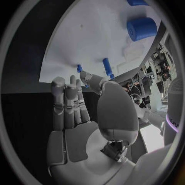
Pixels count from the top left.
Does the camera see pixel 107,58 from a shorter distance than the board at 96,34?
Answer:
No
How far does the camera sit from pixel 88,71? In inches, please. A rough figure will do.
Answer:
7 in
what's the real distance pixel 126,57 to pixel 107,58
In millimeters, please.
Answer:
93 mm
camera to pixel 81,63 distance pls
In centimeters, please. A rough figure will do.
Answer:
13 cm
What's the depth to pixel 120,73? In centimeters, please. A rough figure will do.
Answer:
31 cm
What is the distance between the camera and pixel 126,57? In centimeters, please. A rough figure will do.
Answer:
15 cm
